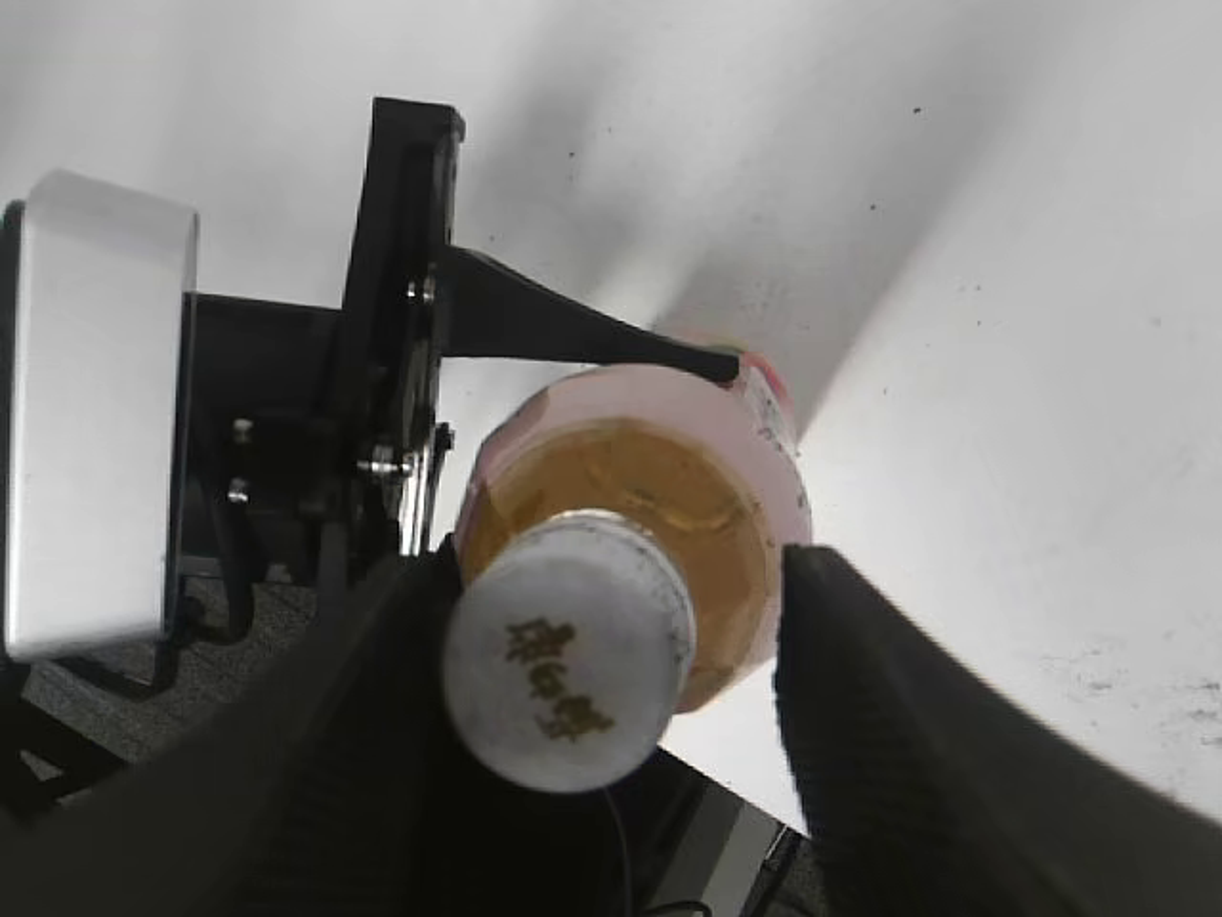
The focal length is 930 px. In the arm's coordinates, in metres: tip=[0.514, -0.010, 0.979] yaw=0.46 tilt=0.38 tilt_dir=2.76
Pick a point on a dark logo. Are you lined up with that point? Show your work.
Dark logo: pixel (571, 717)
Spot straight below the gripper: (607, 619)
Gap right in the picture ≈ -0.001 m
Gap up in the picture ≈ -0.006 m
Picture right, in the arm's axes = (cos(yaw), sin(yaw)) = (cos(0.46), sin(0.46)) = (0.896, 0.444)
Picture up, in the arm's axes = (-sin(yaw), cos(yaw)) = (-0.444, 0.896)
Move = gap right × picture right + gap up × picture up = -0.001 × (0.896, 0.444) + (-0.006) × (-0.444, 0.896) = (0.002, -0.006) m
New position = tip + move = (0.514, -0.010) + (0.002, -0.006) = (0.516, -0.016) m
Length of the move = √(0.002² + (-0.006)²) = 0.006 m
Lined up (within 0.02 m)? 0.006 < 0.02, so yes
